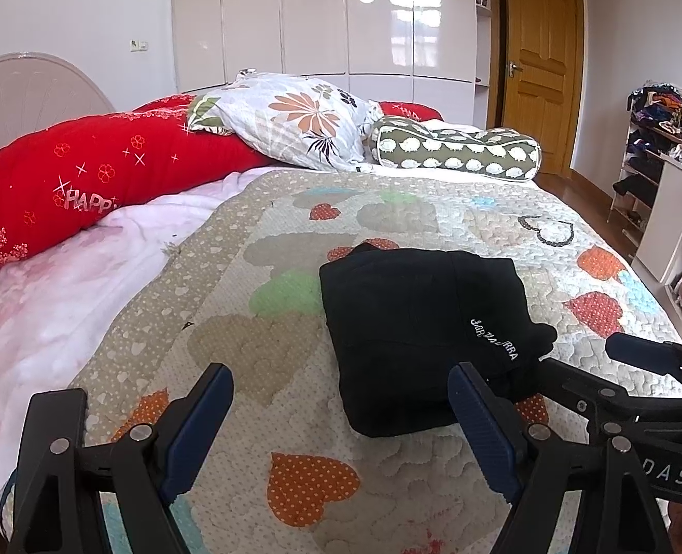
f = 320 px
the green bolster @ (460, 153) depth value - 0.650 m
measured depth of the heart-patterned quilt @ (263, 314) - 0.318 m
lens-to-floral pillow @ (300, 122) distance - 0.649 m
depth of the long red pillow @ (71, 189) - 0.446 m
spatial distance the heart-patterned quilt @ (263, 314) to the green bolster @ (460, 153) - 0.577 m
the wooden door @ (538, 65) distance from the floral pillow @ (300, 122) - 2.697 m
